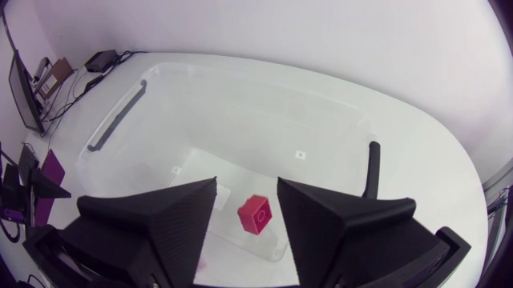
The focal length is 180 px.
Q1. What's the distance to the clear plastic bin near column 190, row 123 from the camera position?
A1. About 283 millimetres

